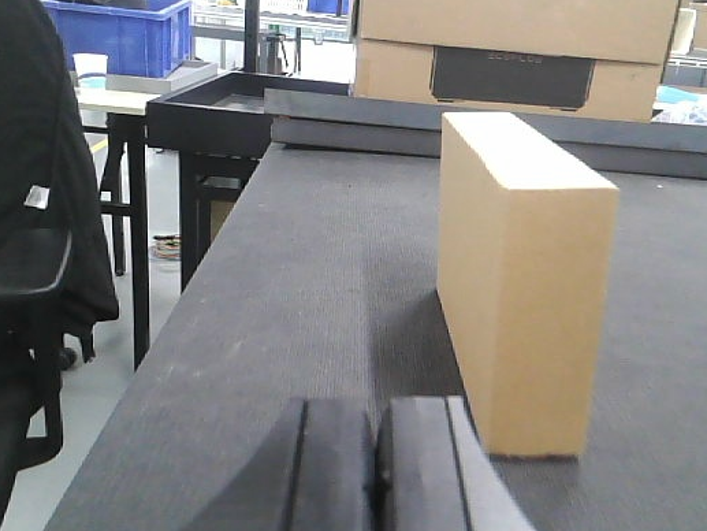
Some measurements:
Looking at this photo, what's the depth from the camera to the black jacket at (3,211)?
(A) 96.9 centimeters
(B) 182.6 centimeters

(A) 96.9 centimeters

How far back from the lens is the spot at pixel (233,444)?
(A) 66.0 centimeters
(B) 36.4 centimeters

(B) 36.4 centimeters

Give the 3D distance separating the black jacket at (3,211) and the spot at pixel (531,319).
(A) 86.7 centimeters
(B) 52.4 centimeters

(A) 86.7 centimeters

